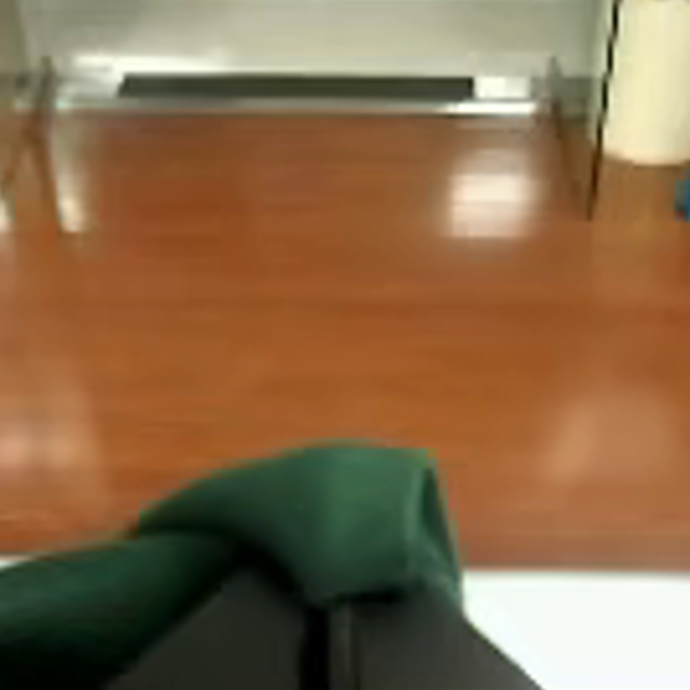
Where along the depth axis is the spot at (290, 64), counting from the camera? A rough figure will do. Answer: 118 cm or so.
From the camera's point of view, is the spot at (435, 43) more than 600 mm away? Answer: Yes
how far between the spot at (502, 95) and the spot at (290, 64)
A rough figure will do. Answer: My estimate is 22 cm.
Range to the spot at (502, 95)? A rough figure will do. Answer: Depth: 120 cm.
